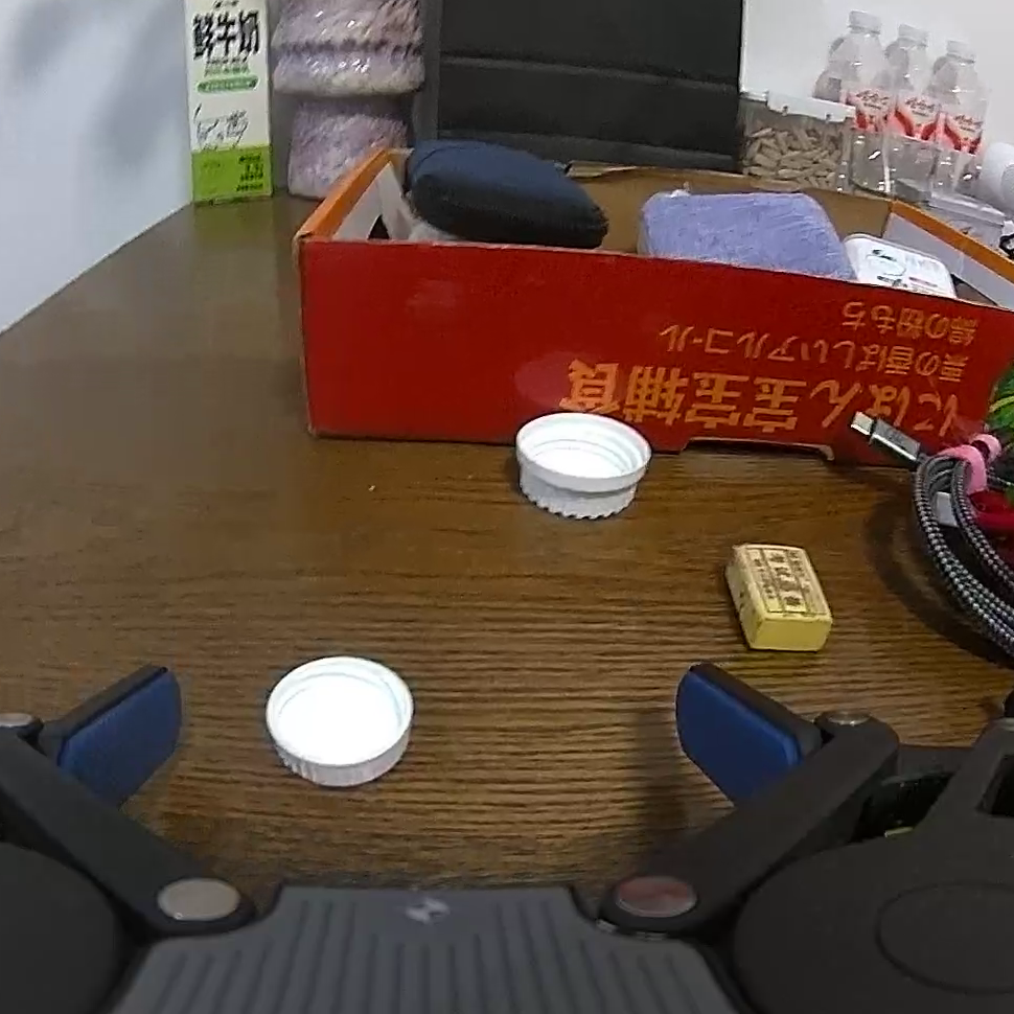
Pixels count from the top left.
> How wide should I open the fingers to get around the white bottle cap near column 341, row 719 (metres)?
0.031 m.
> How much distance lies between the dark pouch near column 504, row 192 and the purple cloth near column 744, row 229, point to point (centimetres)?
16.9 cm.
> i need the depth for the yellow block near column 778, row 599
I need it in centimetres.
18.8 cm.
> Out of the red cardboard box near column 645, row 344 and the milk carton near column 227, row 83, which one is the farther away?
The milk carton.
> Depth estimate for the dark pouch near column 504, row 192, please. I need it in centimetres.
26.8 cm.
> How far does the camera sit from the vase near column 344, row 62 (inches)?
23.0 in.
